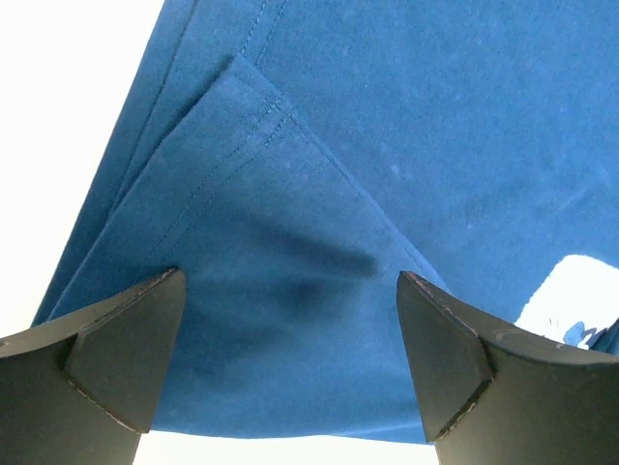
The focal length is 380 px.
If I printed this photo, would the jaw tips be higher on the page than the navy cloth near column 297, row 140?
no
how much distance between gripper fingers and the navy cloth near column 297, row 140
around 53 mm
